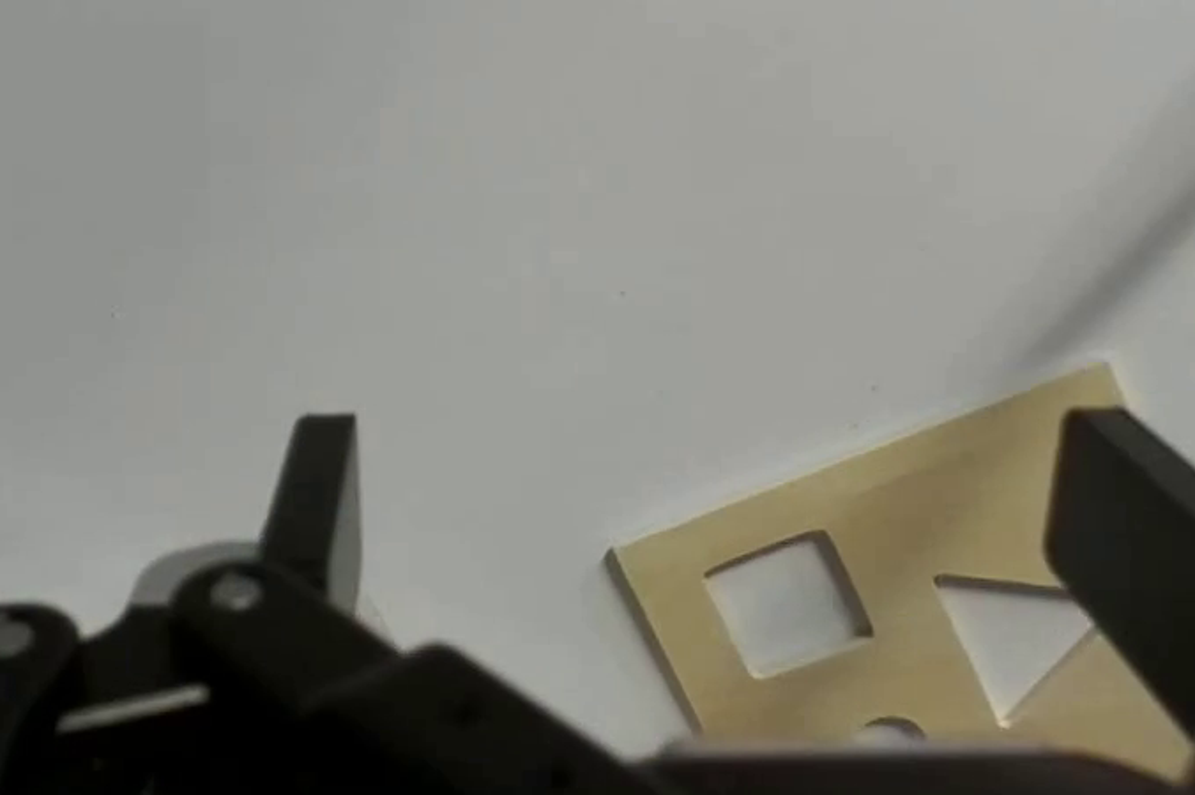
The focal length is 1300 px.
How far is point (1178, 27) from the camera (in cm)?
29.4
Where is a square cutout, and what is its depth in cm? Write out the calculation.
Location: (783, 594)
Edge pixels: (727, 630), (849, 582)
Span in pixels = sqrt((849 - 727)^2 + (630 - 582)^2) = 131 px
True span: about 3.5 cm
Depth = focal length * true span / span in pixels = 1300 * 3.5 / 131 = 34.7 cm
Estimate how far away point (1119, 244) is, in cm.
30.8
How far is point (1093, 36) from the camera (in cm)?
29.7
